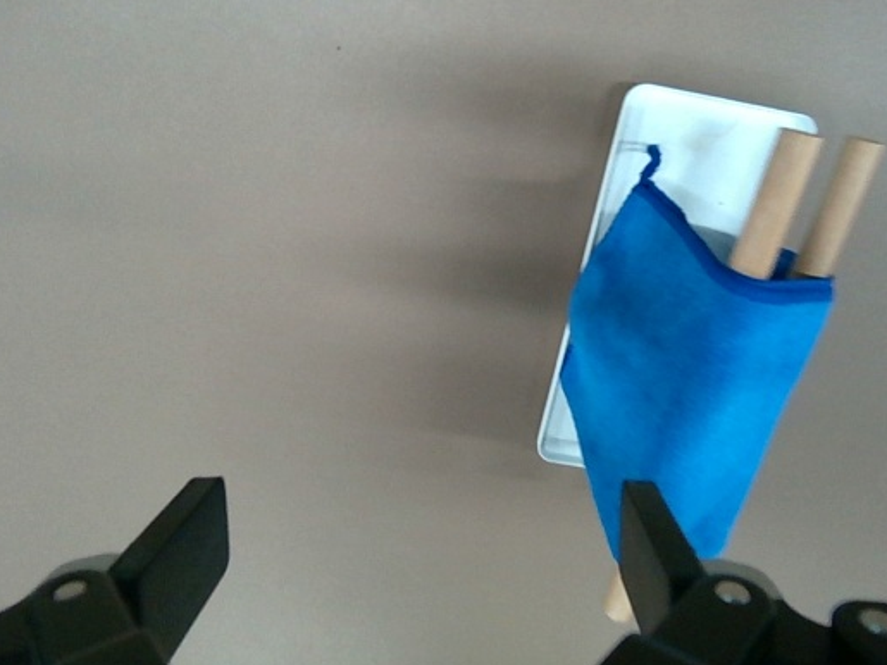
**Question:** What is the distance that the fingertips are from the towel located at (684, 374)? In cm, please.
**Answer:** Approx. 16.9 cm.

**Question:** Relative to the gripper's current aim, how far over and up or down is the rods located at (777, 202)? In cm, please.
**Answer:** 14.6 cm right / 8.0 cm up.

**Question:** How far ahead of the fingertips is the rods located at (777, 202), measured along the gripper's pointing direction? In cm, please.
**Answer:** Approx. 13.3 cm.

